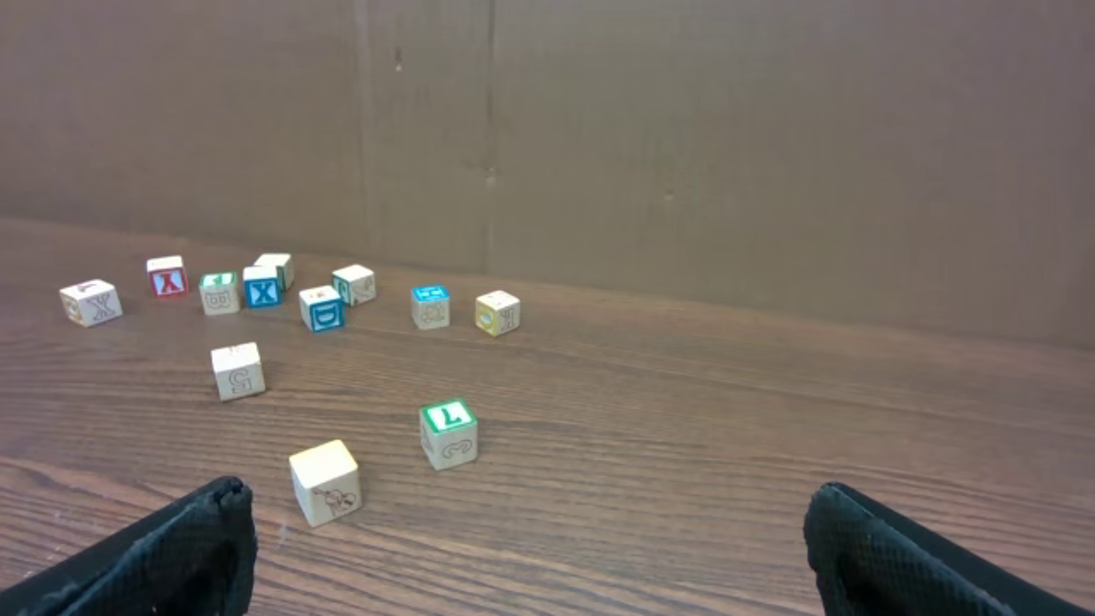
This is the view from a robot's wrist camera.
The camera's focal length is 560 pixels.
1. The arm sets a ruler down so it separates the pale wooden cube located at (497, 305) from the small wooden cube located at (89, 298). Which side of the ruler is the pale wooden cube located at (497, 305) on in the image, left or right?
right
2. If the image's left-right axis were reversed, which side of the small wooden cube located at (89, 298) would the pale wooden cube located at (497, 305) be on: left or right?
left
